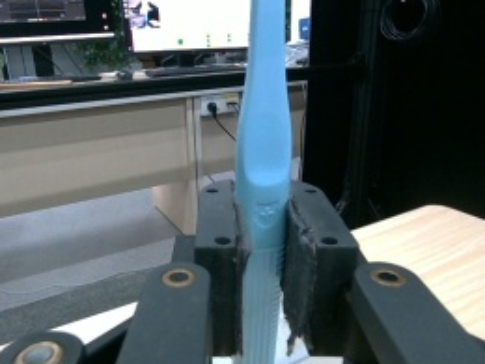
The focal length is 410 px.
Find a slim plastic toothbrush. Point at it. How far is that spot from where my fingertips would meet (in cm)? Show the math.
Where the fingertips would meet: pixel (262, 207), depth ≈ 11.2 cm
Slim plastic toothbrush: pixel (262, 168), depth ≈ 8.8 cm
Forward = object depth - fingertip depth = 8.8 - 11.2 = -2.4 cm
Right of the fingertips ≈ -0.2 cm
Down from the fingertips ≈ -1.0 cm
Distance = √(forward² + right² + down²) = √((-2.4)² + (-0.2)² + (-1.0)²) = 2.6 cm
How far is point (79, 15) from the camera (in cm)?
159.3
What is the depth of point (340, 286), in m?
0.076
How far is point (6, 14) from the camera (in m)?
1.484
